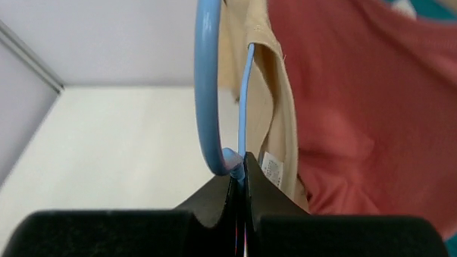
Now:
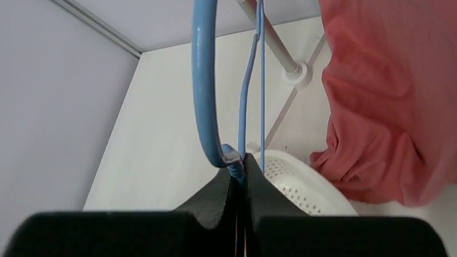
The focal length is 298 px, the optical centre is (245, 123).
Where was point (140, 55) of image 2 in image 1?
[61, 89]
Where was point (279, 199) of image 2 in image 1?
on the gripper
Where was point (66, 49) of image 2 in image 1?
out of view
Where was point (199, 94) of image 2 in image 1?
moved
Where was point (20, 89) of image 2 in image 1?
out of view
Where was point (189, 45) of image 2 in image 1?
[129, 85]
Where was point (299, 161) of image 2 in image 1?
hidden
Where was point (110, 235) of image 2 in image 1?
on the gripper
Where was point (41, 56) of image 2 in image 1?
out of view
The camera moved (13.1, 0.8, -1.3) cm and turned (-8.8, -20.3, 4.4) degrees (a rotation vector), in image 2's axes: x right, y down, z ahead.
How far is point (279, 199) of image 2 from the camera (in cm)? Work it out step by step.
In image 1: it moves with the camera, so can't triangulate
Estimated depth ≈ 9.1 cm
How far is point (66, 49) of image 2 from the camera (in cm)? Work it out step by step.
In image 1: out of view, so can't triangulate
Estimated depth ≈ 84.6 cm
